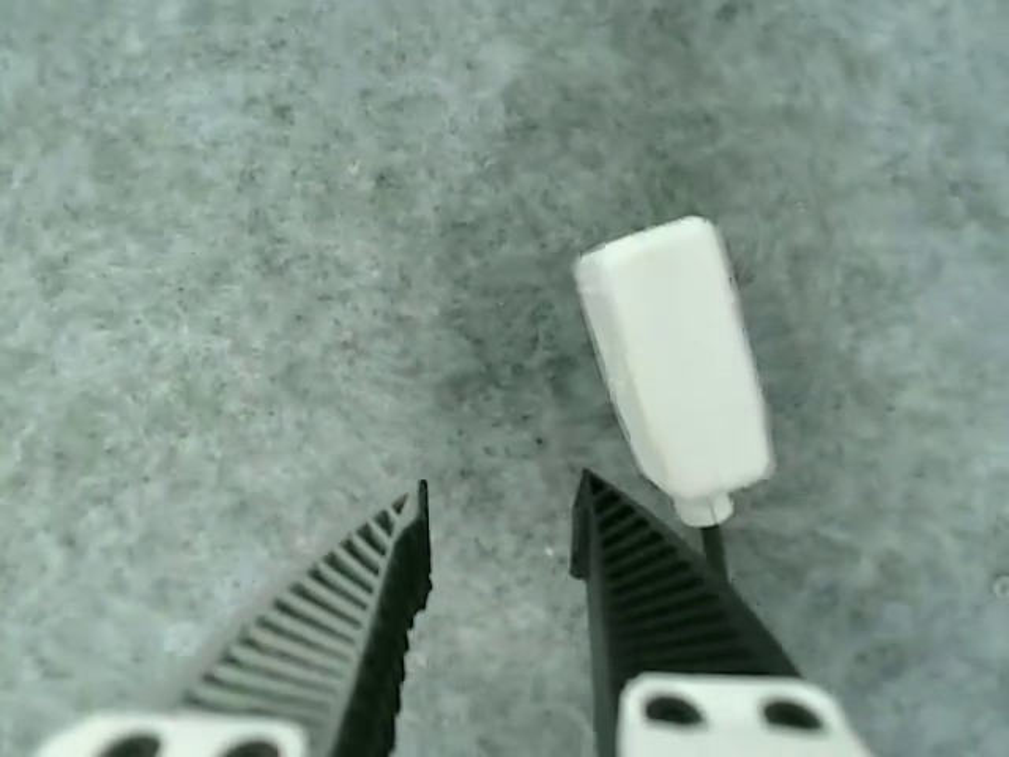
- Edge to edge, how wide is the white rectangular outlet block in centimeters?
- From the image, the width of the white rectangular outlet block is estimated at 2.4 centimeters.
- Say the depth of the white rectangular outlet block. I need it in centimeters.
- From where the picture was taken, the white rectangular outlet block is about 11.7 centimeters away.
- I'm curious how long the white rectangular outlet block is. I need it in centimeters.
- Lengthwise, the white rectangular outlet block comes in at around 5.4 centimeters.
